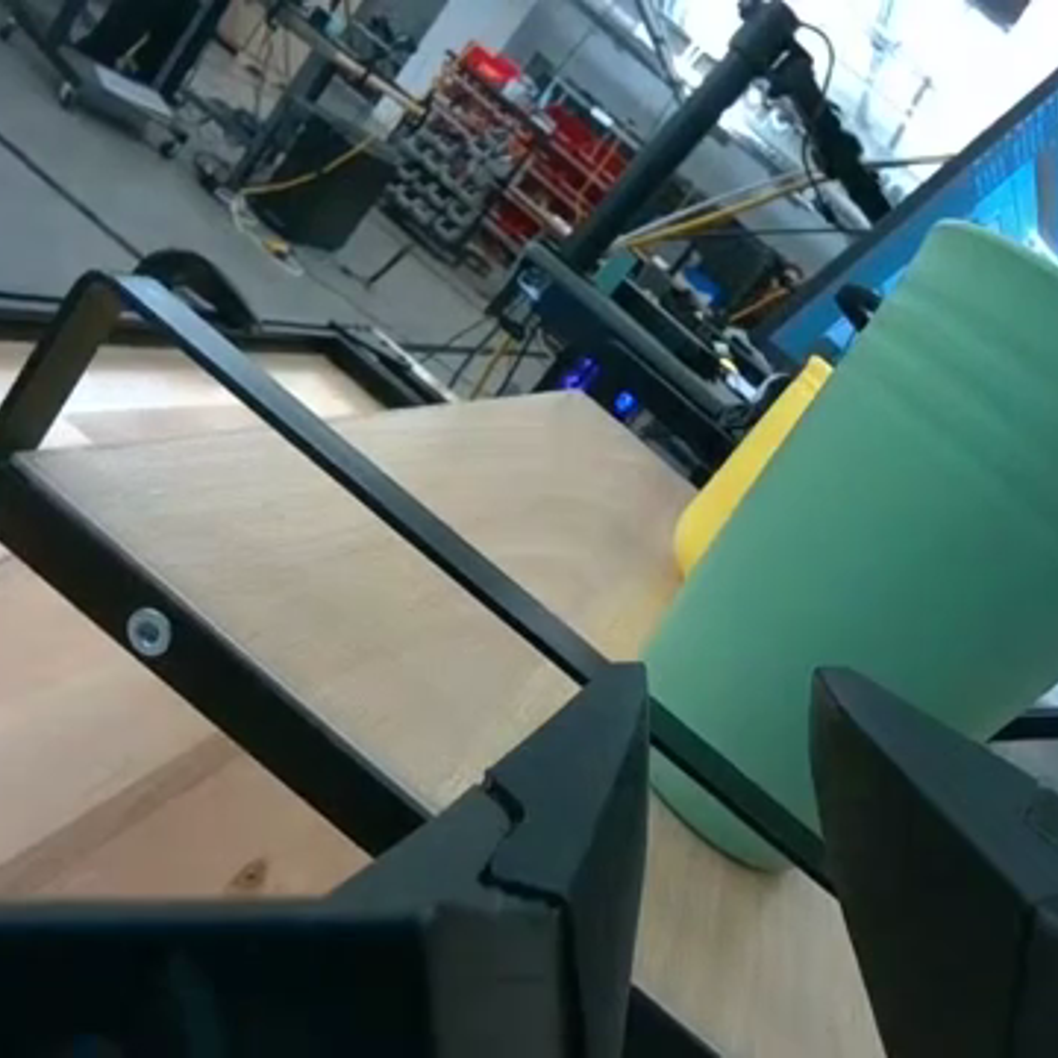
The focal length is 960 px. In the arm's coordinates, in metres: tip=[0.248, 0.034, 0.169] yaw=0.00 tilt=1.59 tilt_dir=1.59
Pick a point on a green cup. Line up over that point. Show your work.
Green cup: pixel (962, 530)
Where the gripper would land: below the image
Offset right in the image ≈ 0.036 m
Offset up in the image ≈ 0.065 m
Image right, in the arm's axes = (cos(yaw), sin(yaw)) = (cos(0.00), sin(0.00)) = (1.000, 0.000)
Image up, in the arm's axes = (-sin(yaw), cos(yaw)) = (0.000, 1.000)
Move = offset right × image right + offset up × image up = 0.036 × (1.000, 0.000) + 0.065 × (0.000, 1.000) = (0.036, 0.065) m
New position = tip + move = (0.248, 0.034) + (0.036, 0.065) = (0.284, 0.099) m
Distance to move = √(0.036² + 0.065²) = 0.074 m
Already lined up (within 0.02 m)? 0.074 ≥ 0.02, so no
